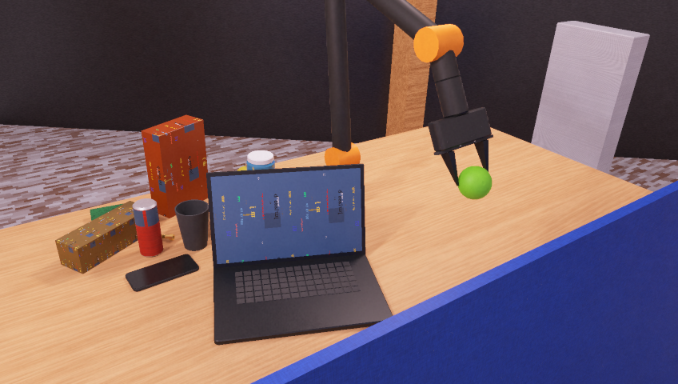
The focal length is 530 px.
the can at (148, 227) camera depth - 1.21 metres.
pixel (338, 34) camera depth - 1.26 metres.
pixel (161, 224) camera depth - 1.38 metres.
the phone at (161, 272) camera depth - 1.18 metres.
pixel (317, 310) camera depth - 1.08 metres.
the laptop at (290, 253) camera depth - 1.23 metres.
